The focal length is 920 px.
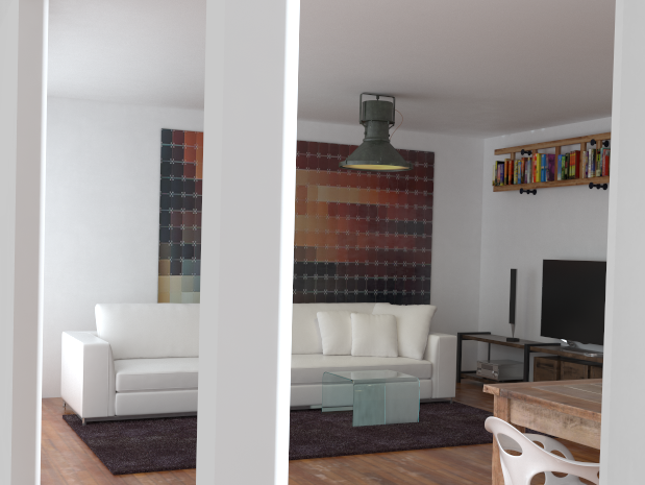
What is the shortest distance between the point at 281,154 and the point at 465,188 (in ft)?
27.5

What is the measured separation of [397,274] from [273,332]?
7938mm

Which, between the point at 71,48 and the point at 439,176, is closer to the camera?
the point at 71,48

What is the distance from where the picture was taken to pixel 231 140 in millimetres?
1258

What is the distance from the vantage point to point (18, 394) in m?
3.61

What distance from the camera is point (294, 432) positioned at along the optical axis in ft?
21.1

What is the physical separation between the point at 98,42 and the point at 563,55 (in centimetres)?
280

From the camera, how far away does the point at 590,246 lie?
7996mm

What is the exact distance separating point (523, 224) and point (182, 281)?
329cm

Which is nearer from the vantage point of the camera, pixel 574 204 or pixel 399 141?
pixel 574 204

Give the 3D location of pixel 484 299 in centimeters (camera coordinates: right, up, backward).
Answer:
(168, -59, -950)

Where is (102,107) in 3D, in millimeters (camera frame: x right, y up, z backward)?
(-1859, 1138, -8046)

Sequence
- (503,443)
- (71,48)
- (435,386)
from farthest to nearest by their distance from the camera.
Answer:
(435,386), (71,48), (503,443)

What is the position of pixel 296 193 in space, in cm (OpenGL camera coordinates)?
(-24, 46, -874)

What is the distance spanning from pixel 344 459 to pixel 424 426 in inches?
47.4

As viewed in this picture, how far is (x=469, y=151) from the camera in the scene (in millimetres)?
9522

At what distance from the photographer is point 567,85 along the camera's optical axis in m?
6.46

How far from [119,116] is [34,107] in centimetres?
454

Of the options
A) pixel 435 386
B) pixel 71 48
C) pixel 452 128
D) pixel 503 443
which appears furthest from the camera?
pixel 452 128

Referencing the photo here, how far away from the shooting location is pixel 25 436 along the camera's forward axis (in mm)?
3624

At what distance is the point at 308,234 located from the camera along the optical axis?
8.80m

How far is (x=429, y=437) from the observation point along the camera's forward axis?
20.7 ft
